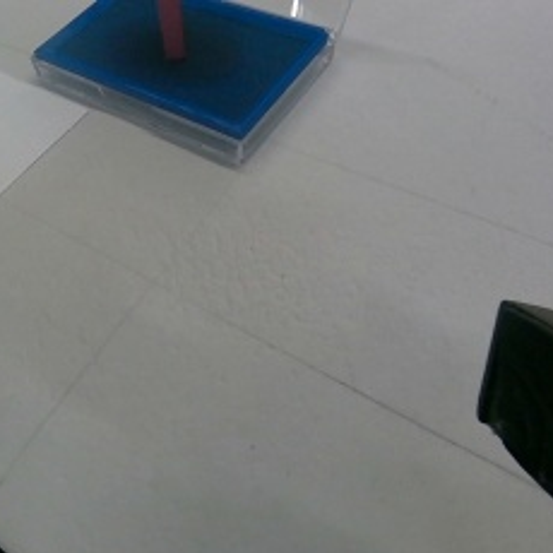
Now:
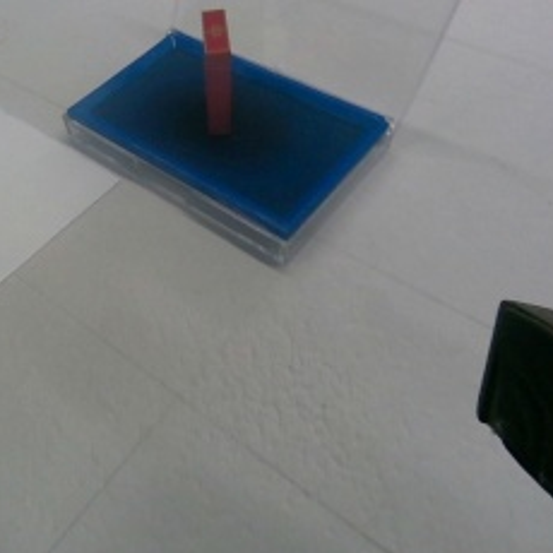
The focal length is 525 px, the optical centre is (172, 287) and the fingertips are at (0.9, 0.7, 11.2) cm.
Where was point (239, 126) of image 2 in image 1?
[192, 49]
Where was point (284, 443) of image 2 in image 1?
[249, 309]
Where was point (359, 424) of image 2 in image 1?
[314, 287]
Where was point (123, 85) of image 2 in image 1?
[84, 25]
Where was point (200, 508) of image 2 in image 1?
[179, 367]
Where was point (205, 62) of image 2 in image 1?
out of view
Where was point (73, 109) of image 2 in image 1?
[39, 49]
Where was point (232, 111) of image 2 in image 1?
[184, 37]
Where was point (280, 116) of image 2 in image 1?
[229, 38]
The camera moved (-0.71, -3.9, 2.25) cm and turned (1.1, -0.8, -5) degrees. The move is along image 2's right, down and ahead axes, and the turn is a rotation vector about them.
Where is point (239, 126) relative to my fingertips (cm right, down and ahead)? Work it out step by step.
Same point in image 1: (192, 49)
Lens distortion: small
Without the rotation = (192, 49) rotated by (-1.1, 0.8, 5) degrees = (219, 64)
Disparity in y = 64 - 126 = -62 px
Pixels from centre = 64 - 287 = -223 px
Depth = (focal length * move down - pixels from centre * move ahead) / disparity = (525 * (-3.9) - (-223) * 2.25) / (-62) = (-2047.5 - (-501.75)) / (-62) = -1545.75 / (-62) = 24.9 cm
Right of the camera = (x - centre x) * depth / focal length = (239 - 172) * 24.9 / 525 = 3.2 cm
Down from the camera = (y - centre y) * depth / focal length = (126 - 287) * 24.9 / 525 = -7.6 cm
From the fingertips = (right, down, depth) - fingertips = (3.2, -7.6, 24.9) - (0.9, 0.7, 11.2) = (2.3, -8.3, 13.7) cm
If I closed now, would that point be between the fingertips? no
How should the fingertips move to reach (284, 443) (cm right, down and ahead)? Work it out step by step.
Same point in image 1: (249, 309)
Lens distortion: small
Without the rotation = (249, 309) rotated by (-1.1, 0.8, 5) degrees = (254, 326)
Disparity in y = 326 - 443 = -117 px
Pixels from centre = 326 - 287 = 39 px
Depth = (focal length * move down - pixels from centre * move ahead) / disparity = (525 * (-3.9) - 39 * 2.25) / (-117) = (-2047.5 - 87.75) / (-117) = -2135.25 / (-117) = 18.2 cm
Right of the camera = (x - centre x) * depth / focal length = (284 - 172) * 18.2 / 525 = 3.9 cm
Down from the camera = (y - centre y) * depth / focal length = (443 - 287) * 18.2 / 525 = 5.4 cm
From the fingertips = (right, down, depth) - fingertips = (3.9, 5.4, 18.2) - (0.9, 0.7, 11.2) = (3.0, 4.7, 7.0) cm
If I closed now, would that point be between the fingertips? no
